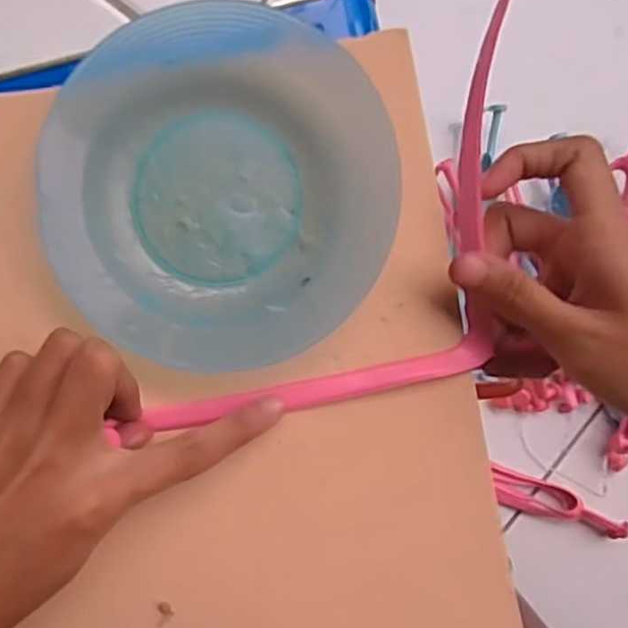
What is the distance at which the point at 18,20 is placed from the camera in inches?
19.01

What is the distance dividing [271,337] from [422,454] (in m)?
0.08

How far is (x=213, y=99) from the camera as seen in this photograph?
0.25m

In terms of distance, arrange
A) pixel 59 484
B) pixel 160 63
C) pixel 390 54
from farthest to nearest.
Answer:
1. pixel 390 54
2. pixel 160 63
3. pixel 59 484

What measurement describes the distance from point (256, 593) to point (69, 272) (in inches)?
5.79

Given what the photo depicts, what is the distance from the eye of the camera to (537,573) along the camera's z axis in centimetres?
53.5

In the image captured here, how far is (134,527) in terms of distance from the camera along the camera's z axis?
9.83 inches

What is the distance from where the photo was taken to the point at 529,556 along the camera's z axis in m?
0.53

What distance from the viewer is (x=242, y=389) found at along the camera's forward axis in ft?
0.86

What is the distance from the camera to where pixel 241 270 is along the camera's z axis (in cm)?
26.1

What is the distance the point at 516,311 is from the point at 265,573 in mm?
139

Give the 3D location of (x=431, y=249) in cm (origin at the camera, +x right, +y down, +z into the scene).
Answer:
(4.3, -2.4, 27.2)

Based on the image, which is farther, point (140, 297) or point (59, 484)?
point (140, 297)

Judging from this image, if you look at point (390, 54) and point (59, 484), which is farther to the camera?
point (390, 54)

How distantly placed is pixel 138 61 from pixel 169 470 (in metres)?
0.15

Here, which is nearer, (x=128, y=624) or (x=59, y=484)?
(x=59, y=484)

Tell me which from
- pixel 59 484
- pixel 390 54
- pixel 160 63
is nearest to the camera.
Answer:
pixel 59 484

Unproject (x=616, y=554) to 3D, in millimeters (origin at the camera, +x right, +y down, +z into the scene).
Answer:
(225, 188, 537)

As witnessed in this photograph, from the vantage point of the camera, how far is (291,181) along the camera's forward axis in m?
0.26

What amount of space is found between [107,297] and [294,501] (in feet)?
0.36

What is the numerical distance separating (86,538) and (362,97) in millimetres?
186

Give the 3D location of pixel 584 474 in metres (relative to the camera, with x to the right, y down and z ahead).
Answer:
(0.201, 0.127, 0.537)

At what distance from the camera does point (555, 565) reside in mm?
536
